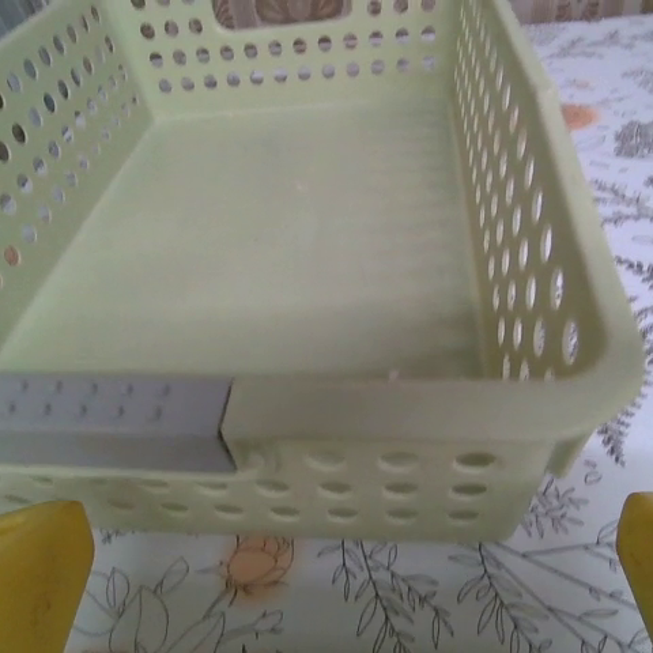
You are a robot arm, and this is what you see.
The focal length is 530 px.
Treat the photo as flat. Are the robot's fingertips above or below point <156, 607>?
above

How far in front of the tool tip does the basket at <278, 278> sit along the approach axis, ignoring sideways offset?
0.144 m

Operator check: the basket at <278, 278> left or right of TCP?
left

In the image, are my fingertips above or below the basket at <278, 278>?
below

